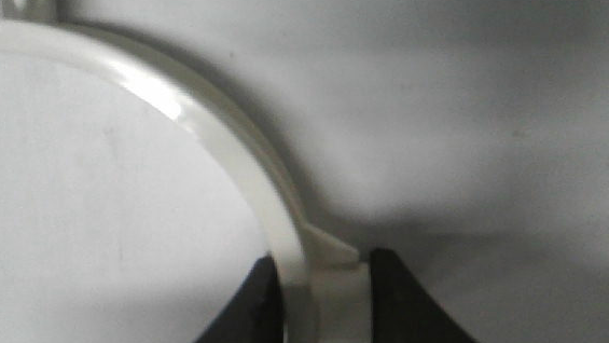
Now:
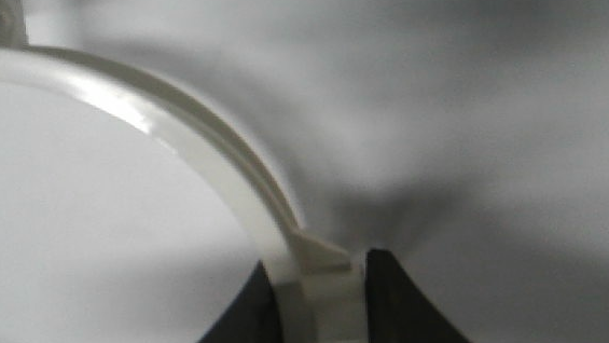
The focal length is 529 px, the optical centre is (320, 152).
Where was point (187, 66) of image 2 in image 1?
out of view
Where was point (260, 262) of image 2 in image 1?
moved
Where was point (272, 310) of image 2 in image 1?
on the gripper
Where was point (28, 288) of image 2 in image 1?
out of view
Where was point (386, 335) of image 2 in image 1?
on the gripper
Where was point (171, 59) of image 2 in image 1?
out of view
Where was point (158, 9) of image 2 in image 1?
out of view
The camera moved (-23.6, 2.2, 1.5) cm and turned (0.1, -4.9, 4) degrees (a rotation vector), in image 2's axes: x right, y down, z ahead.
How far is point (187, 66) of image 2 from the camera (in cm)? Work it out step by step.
In image 1: out of view, so can't triangulate
Estimated depth ~ 12.9 cm
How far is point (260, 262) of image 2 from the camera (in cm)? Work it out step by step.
In image 1: it moved, so can't triangulate
Estimated depth ~ 10.5 cm
